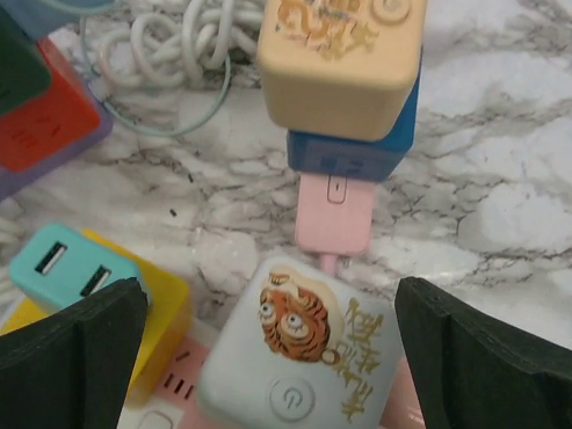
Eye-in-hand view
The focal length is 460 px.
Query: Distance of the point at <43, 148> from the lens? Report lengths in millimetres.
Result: 253 millimetres
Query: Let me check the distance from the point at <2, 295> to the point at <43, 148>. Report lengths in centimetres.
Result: 8.5 centimetres
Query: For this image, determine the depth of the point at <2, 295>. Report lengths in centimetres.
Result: 25.2 centimetres
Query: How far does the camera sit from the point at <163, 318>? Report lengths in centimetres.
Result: 19.7 centimetres
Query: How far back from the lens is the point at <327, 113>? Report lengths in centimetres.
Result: 17.7 centimetres
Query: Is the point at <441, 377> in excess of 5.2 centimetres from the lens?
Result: Yes
